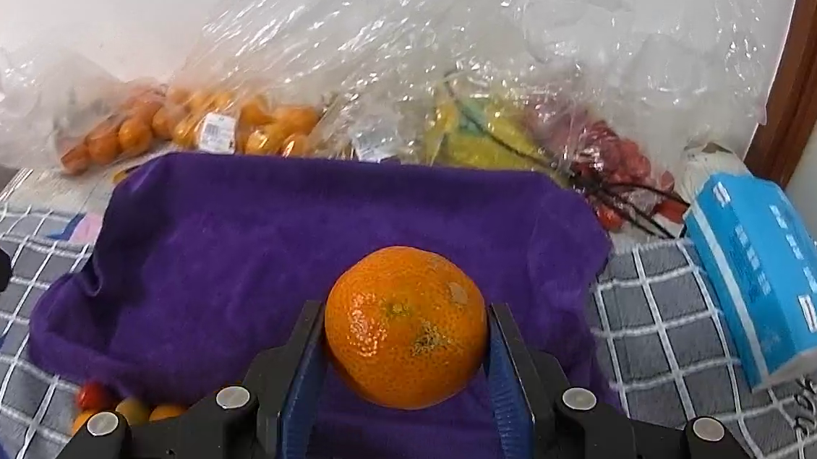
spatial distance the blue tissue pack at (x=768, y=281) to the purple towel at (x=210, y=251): 0.39 metres
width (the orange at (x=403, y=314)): 0.04 metres
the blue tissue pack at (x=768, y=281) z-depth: 0.21 metres
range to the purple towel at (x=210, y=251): 0.32 metres
